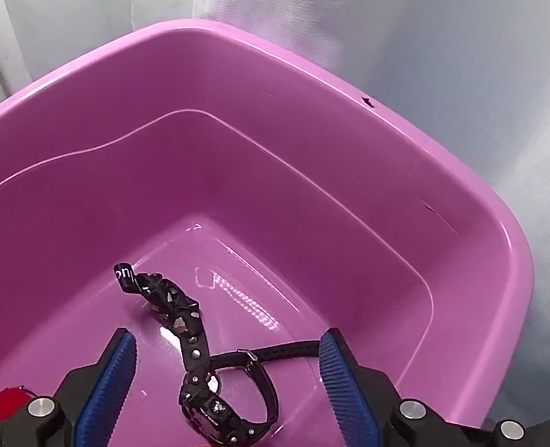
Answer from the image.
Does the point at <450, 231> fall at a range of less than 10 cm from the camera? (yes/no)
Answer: No.
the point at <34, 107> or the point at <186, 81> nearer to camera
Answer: The point at <34, 107>.
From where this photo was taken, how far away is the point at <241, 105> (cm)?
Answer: 21.8 cm.
